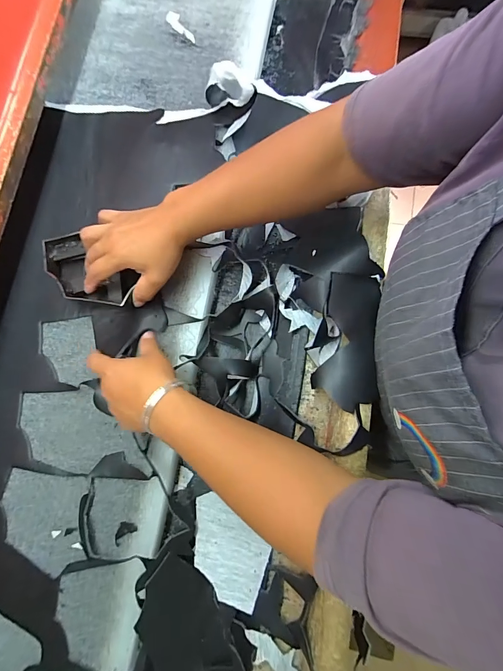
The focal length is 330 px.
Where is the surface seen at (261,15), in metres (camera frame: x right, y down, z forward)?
(0.017, -0.517, 0.537)

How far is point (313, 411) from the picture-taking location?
0.43 metres

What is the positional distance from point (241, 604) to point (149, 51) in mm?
798

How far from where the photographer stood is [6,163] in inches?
16.71

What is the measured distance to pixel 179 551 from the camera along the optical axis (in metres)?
0.41

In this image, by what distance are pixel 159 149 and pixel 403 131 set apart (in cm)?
36.1

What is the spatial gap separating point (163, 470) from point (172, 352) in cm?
14.5

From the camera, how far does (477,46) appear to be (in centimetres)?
21.3

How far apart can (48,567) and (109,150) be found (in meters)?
0.57

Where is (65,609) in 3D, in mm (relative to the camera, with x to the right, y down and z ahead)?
(-216, 319, 386)

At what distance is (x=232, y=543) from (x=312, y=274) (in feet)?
1.15

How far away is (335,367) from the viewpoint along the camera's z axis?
40.6 centimetres

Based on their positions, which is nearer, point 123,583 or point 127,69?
point 123,583

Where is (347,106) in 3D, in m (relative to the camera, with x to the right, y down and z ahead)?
(0.089, -0.210, 0.304)

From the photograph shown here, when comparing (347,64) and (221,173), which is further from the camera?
(347,64)

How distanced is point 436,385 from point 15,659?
540 mm

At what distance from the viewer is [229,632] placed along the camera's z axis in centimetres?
38.6

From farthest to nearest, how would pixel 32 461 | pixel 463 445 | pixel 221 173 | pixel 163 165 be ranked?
pixel 163 165
pixel 32 461
pixel 221 173
pixel 463 445

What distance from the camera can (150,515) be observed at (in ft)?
1.31

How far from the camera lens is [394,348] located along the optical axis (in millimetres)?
256

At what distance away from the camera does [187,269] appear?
1.511 feet

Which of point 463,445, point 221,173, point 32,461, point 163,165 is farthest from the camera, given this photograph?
point 163,165

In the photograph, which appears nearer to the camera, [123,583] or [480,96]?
[480,96]
